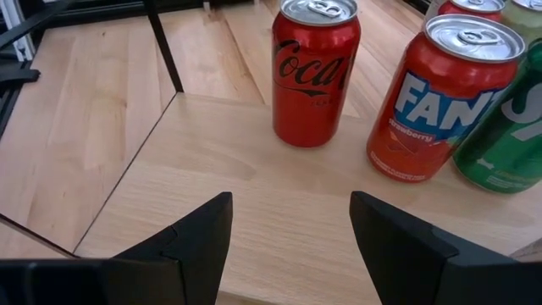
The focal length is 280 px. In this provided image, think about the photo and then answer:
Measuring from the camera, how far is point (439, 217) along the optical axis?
0.221 m

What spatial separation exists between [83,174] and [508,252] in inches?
15.92

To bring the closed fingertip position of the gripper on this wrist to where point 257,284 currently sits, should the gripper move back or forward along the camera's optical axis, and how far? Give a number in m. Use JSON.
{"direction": "forward", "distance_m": 0.082}

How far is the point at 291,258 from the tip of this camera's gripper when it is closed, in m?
0.110

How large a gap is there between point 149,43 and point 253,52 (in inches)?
7.45

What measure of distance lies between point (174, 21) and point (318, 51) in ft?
1.505

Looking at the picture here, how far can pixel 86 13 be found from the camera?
1.729 feet

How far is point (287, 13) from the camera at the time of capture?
0.605ft

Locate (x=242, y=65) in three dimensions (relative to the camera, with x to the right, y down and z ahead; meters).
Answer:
(-0.042, -0.143, 0.439)

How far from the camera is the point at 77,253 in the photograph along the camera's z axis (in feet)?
0.672

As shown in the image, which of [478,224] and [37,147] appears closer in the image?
[478,224]

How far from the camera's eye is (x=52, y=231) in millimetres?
264

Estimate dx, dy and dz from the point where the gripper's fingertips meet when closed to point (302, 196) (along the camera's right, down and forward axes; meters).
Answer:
(0.018, 0.017, 0.127)

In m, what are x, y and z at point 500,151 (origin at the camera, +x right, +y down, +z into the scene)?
(0.175, -0.003, 0.205)

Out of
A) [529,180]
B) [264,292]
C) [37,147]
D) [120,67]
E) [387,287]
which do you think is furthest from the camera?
[120,67]

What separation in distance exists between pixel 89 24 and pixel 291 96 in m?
0.525

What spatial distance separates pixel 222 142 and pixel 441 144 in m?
0.188

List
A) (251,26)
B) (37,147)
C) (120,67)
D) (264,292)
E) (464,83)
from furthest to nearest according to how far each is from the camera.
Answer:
(251,26), (120,67), (37,147), (264,292), (464,83)

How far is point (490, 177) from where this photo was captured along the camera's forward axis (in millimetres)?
222

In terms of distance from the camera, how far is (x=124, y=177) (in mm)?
247

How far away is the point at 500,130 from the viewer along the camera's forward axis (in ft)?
0.654

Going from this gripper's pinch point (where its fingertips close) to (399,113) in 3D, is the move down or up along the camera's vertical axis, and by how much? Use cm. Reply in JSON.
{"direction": "up", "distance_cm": 4.8}

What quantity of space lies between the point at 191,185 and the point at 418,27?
0.520 meters

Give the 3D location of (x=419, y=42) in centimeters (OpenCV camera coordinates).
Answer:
(9.5, -7.1, 17.2)

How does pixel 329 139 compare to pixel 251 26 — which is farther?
pixel 251 26

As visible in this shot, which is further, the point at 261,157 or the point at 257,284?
the point at 261,157

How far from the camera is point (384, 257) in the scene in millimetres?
81
